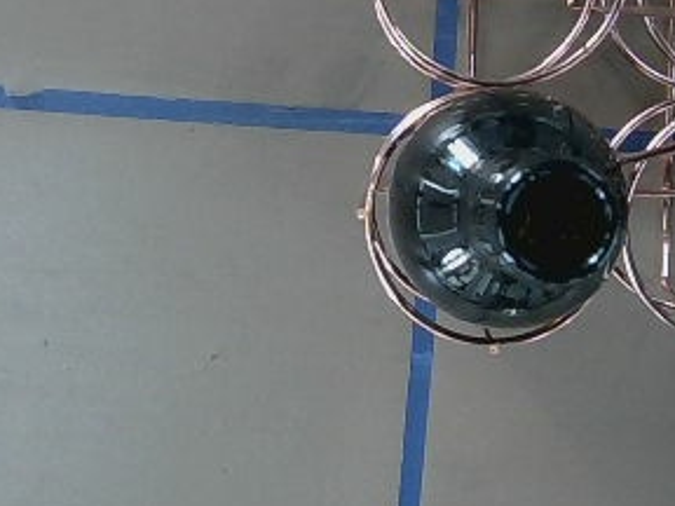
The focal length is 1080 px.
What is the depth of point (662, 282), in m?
0.478
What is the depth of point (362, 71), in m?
0.471
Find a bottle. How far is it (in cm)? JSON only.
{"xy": [507, 188], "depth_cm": 22.5}
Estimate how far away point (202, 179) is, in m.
0.475
